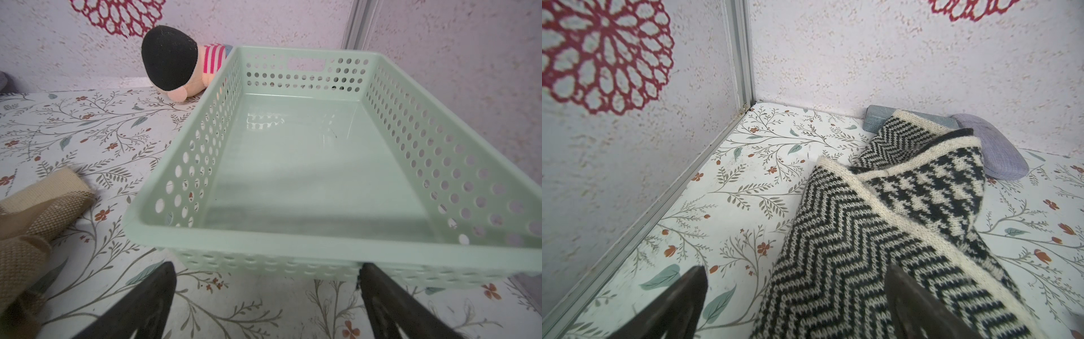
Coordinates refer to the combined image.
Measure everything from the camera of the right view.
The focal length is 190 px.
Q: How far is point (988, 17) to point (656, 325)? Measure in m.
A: 0.479
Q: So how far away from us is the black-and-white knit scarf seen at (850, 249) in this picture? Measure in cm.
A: 17.4
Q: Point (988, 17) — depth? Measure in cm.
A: 28.7
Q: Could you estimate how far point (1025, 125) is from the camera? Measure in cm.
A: 35.8
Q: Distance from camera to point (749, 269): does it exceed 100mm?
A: Yes.
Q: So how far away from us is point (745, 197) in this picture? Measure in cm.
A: 24.6
